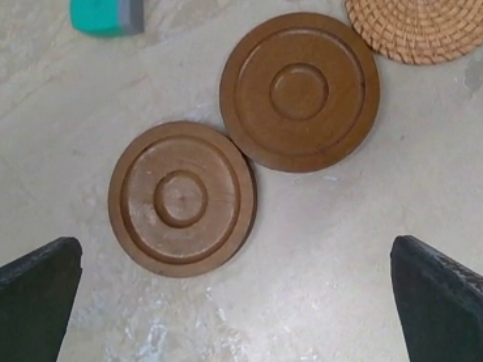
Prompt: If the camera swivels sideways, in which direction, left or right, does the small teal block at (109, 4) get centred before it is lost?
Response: left

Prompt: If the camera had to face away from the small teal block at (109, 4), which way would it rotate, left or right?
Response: right

